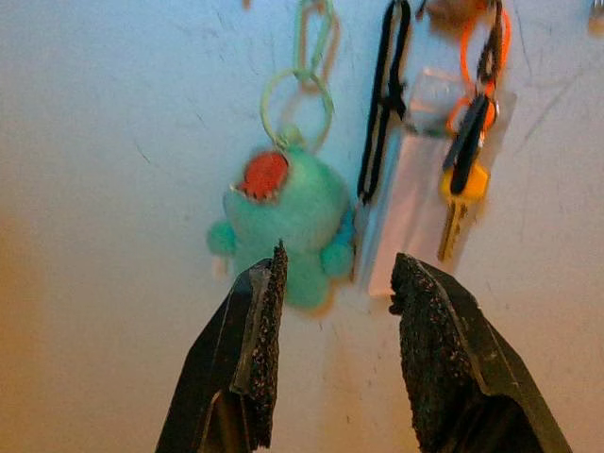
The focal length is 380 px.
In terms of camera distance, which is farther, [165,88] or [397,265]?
[165,88]

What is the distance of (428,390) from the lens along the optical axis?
0.270 ft

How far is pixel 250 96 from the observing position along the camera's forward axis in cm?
21.3

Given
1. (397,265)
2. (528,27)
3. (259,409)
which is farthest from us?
(528,27)

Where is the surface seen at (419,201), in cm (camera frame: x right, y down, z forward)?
(6.0, -1.1, 19.5)

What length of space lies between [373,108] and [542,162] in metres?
0.092

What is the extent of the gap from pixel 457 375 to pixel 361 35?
17.0 centimetres

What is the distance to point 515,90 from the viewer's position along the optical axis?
0.188 meters

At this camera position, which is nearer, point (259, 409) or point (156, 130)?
point (259, 409)

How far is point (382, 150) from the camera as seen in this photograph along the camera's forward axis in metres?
0.194

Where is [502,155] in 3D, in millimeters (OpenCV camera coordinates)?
(104, -35, 199)

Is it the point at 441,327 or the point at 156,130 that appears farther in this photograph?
the point at 156,130

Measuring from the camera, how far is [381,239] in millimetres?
205

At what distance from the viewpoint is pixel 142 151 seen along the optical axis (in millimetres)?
238

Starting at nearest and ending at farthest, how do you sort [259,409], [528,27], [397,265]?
[259,409] < [397,265] < [528,27]

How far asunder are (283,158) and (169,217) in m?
0.099

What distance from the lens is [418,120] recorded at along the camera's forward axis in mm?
189

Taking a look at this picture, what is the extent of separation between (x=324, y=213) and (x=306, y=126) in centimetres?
5.0

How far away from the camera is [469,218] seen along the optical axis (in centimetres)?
20.5

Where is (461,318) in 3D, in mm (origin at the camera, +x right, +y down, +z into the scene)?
(33, 20, 80)

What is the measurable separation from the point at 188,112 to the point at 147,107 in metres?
0.027

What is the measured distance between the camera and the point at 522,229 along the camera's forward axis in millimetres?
211

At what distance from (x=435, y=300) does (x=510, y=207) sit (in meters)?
0.150
